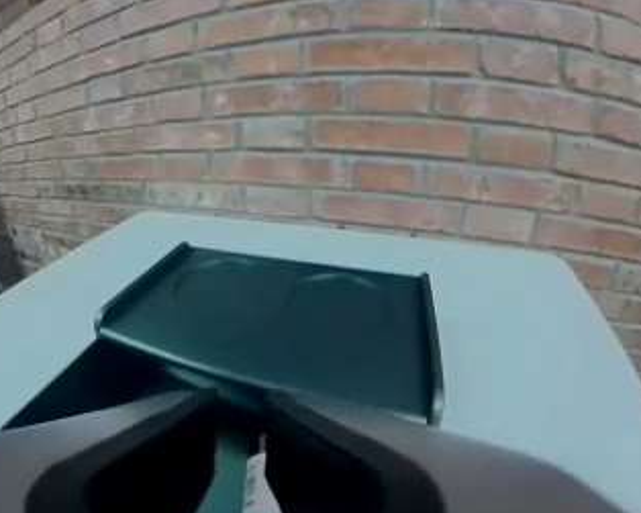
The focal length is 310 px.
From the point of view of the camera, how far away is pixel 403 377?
187 mm

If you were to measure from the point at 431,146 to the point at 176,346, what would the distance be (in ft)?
1.398

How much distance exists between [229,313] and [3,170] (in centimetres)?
115.7

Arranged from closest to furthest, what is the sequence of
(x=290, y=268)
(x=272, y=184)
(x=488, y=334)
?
1. (x=290, y=268)
2. (x=488, y=334)
3. (x=272, y=184)

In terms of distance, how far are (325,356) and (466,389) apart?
0.164 metres

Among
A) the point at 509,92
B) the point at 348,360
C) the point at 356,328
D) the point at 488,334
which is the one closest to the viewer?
the point at 348,360

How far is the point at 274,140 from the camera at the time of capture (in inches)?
19.07

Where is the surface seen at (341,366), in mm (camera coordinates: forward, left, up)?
(191, -15, -68)

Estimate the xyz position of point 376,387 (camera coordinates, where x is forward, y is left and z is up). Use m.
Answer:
(0.180, -0.035, -0.076)

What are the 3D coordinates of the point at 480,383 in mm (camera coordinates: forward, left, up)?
(281, -155, -118)

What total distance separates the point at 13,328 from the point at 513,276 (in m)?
0.673

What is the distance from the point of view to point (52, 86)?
50.0cm

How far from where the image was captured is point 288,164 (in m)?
0.500

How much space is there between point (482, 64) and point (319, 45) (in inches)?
9.03

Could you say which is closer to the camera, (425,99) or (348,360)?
(348,360)

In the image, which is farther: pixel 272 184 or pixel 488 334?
pixel 272 184

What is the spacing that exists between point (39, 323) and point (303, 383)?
34.3 centimetres

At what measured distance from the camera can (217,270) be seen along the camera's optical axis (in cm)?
27.3

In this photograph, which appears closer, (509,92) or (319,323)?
(319,323)

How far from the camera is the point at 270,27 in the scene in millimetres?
397

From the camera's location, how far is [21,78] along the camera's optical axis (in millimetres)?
500

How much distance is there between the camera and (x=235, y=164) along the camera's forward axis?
0.518m

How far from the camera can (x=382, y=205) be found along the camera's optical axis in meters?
0.501
